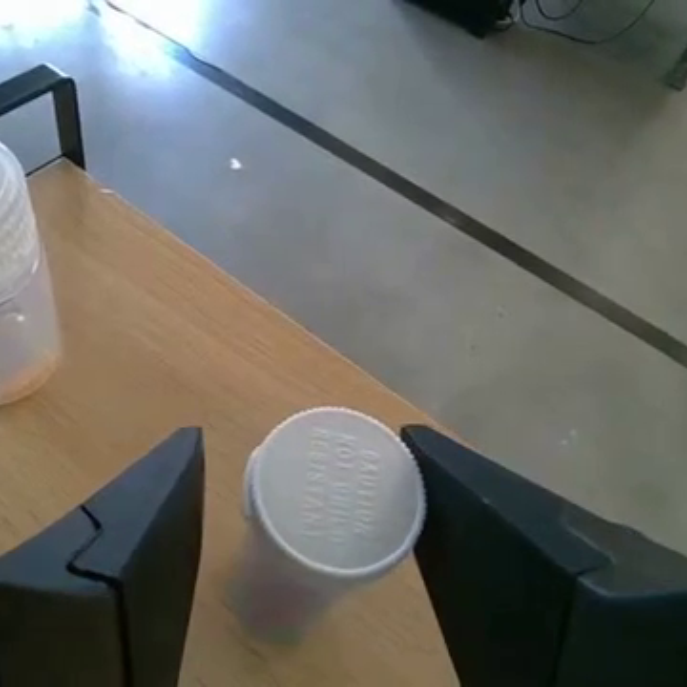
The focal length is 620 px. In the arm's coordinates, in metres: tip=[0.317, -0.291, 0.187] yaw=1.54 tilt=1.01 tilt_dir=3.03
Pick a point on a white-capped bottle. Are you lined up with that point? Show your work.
White-capped bottle: at (334, 495)
Where the gripper would land if lowered vertically: (312, 447)
Offset right in the image ≈ 0.000 m
Offset up in the image ≈ -0.014 m
Image right, in the arm's axes = (cos(yaw), sin(yaw)) = (cos(1.54), sin(1.54)) = (0.031, 1.000)
Image up, in the arm's axes = (-sin(yaw), cos(yaw)) = (-1.000, 0.031)
Move = offset right × image right + offset up × image up = 0.000 × (0.031, 1.000) + (-0.014) × (-1.000, 0.031) = (0.014, 0.000) m
Target = tip + move = (0.317, -0.291) + (0.014, 0.000) = (0.331, -0.291) m
Length of the move = √(0.014² + 0.000²) = 0.014 m
Lined up (within 0.02 m)? 0.014 < 0.02, so yes
